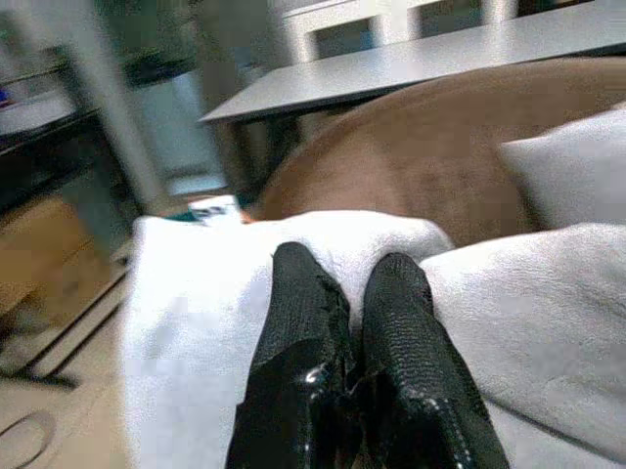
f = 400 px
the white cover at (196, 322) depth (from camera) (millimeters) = 111
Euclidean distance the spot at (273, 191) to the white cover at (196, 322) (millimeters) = 543
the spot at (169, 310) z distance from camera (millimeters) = 118
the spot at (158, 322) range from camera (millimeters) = 116
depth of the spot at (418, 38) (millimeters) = 1038
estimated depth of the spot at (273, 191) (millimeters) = 645
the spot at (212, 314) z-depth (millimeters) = 110
